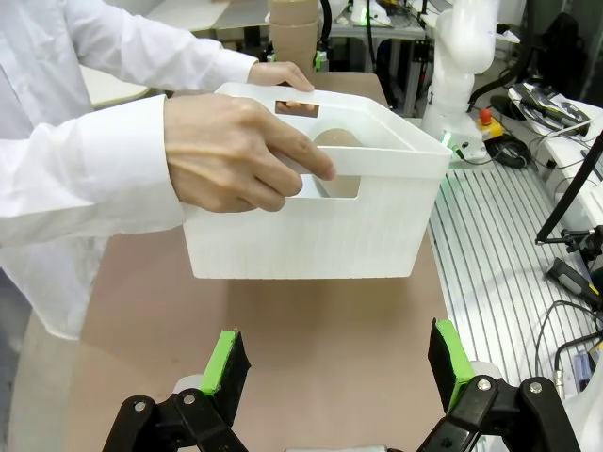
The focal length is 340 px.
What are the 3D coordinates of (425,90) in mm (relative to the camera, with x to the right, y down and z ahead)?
(808, -925, 2017)

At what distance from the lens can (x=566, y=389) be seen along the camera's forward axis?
490 mm

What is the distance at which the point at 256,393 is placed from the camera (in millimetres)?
430

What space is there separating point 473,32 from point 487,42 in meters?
0.043

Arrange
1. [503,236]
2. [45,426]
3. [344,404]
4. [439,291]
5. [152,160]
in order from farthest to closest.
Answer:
[45,426] > [503,236] > [439,291] > [344,404] > [152,160]

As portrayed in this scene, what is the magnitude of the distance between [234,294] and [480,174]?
2.488 ft

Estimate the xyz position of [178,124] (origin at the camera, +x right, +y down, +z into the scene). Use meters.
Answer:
(-0.083, -0.072, 0.212)

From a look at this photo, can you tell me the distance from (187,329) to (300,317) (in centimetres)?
17.4

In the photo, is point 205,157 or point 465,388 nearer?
point 465,388

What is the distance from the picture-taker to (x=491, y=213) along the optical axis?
0.794 m

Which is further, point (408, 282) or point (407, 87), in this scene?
point (407, 87)

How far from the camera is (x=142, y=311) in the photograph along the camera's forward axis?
1.659 feet

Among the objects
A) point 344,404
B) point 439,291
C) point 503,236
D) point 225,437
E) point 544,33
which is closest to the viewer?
point 225,437

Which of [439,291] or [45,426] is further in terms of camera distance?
[45,426]

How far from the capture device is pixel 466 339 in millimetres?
600

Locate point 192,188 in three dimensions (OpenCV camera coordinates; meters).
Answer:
(-0.075, -0.029, 0.225)

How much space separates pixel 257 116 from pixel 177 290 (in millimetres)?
399

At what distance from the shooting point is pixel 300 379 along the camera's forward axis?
0.442 metres

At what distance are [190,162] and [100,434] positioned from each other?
44.3 cm

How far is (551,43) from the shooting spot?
1907 millimetres

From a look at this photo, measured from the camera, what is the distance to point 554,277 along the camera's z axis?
0.654m

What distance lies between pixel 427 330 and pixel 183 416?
18.14 inches

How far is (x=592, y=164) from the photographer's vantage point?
1.438ft
